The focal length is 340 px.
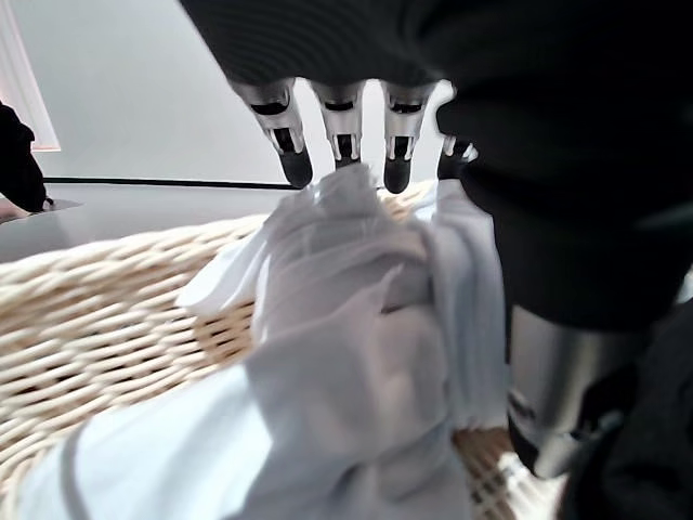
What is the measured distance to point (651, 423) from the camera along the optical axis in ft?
0.265

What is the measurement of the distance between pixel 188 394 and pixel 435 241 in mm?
89

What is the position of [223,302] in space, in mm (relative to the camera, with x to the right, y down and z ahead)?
(-66, 12, 172)

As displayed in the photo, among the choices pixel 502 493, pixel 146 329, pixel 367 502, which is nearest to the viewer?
pixel 367 502

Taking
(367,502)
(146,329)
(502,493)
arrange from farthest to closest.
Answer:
(146,329) > (502,493) > (367,502)

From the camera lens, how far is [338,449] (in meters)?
0.090

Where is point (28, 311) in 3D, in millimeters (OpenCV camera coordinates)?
(-148, 14, 154)

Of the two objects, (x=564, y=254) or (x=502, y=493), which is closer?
(x=564, y=254)

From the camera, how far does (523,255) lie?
6.6 centimetres

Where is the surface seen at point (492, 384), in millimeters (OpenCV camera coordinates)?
(46, 35, 114)

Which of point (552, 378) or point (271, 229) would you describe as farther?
point (271, 229)

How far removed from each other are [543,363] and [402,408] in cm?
3.9

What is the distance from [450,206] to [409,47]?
71 millimetres

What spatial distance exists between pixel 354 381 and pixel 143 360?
13.8 centimetres

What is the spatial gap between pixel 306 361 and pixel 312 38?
7.7 cm

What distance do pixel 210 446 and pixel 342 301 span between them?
0.179ft

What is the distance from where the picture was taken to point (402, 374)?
99mm

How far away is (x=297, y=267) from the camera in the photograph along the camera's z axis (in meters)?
0.121

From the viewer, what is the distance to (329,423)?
91 mm

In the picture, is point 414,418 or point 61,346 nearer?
point 414,418

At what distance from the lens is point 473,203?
0.072m

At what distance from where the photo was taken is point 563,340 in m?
0.075

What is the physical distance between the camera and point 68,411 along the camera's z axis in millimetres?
162
